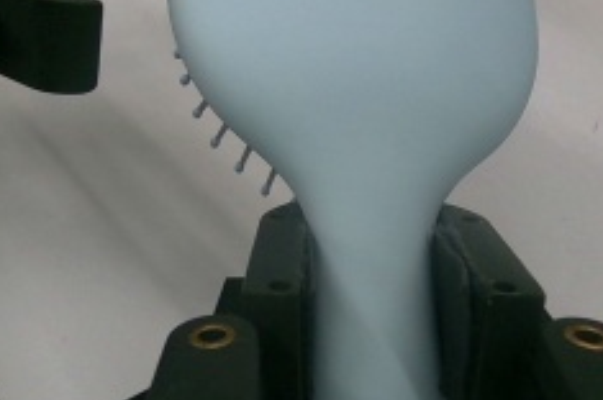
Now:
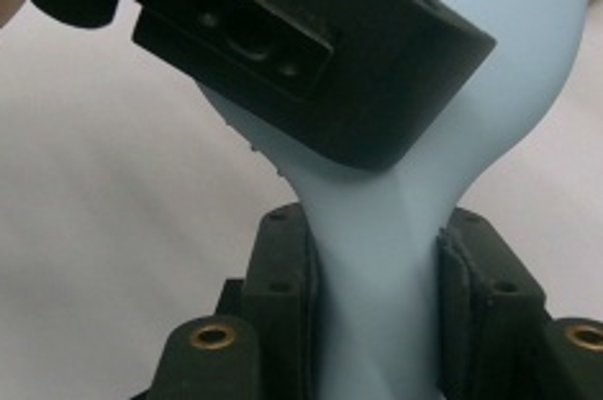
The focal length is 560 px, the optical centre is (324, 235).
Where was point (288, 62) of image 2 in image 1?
moved
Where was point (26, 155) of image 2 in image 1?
[48, 139]
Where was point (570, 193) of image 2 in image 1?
[550, 108]
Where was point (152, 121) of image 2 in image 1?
[154, 97]
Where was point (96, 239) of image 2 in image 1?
[106, 200]
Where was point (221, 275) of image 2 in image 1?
[214, 218]
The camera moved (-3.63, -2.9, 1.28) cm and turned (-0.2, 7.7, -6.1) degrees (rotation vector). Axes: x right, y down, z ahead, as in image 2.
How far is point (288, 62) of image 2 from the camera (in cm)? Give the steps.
Same point in image 1: it moved, so can't triangulate
Depth: about 6.8 cm
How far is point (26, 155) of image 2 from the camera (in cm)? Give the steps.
Same point in image 1: (48, 139)
Lens distortion: small
With the camera's turn undone = (48, 139) rotated by (0.2, -7.7, 6.1) degrees = (-40, 94)
Shift in x = -40 - 26 = -66 px
Pixels from centre = -40 - 324 = -364 px
Depth = (focal length * move right - pixels from centre * move ahead) / shift = (560 * (-3.63) - (-364) * 1.28) / (-66) = (-2032.8 - (-465.92)) / (-66) = -1566.88 / (-66) = 23.7 cm
